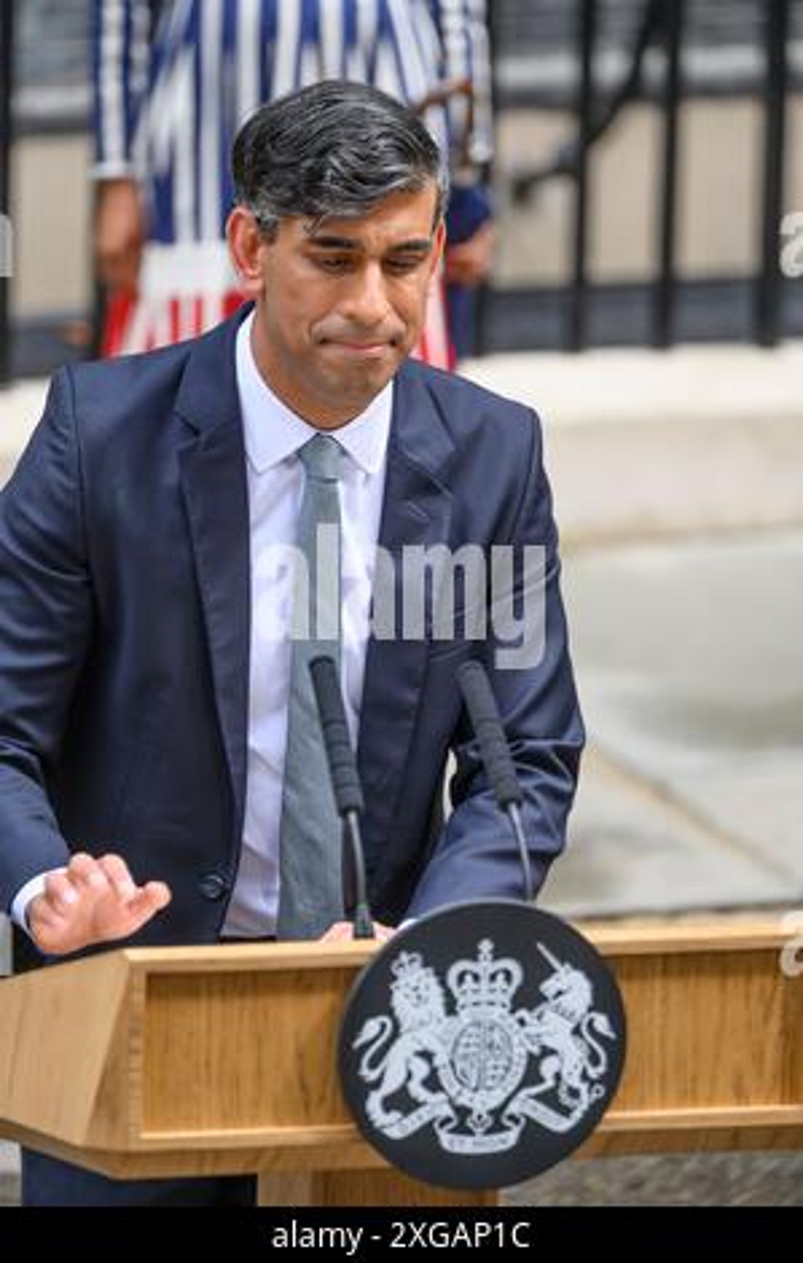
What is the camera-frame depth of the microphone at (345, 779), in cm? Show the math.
Edges: (324, 654), (367, 939)
Real size parallel to the image plane ≈ 27.9 cm
Size in pixels = √((367 − 324)² + (939 − 654)²) = 288 px
Focal length ≈ 6900 px
Depth = focal length × real size / size in pixels = 6900 × 27.9 / 288 = 668.4 cm
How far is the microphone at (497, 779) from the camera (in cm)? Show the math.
Edges: (464, 662), (534, 898)
Real size parallel to the image plane ≈ 24.6 cm
Size in pixels = √((534 − 464)² + (898 − 662)²) = 246 px
Depth = focal length × real size / size in pixels = 6900 × 24.6 / 246 = 690.0 cm
